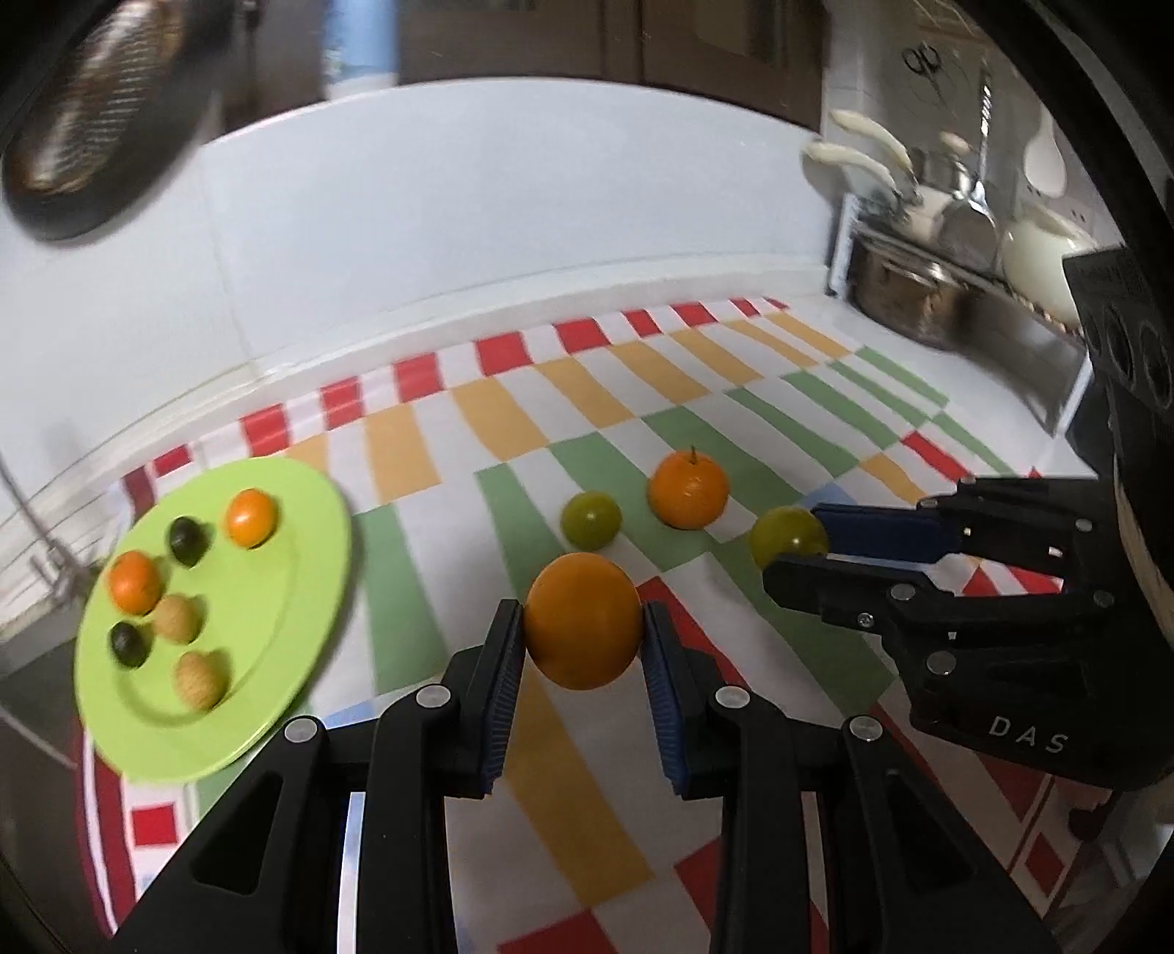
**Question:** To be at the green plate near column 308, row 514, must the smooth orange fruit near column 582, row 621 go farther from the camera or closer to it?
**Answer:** farther

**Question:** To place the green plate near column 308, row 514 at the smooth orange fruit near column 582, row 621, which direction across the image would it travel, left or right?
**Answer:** right

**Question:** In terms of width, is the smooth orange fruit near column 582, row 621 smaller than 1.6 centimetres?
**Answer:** nope

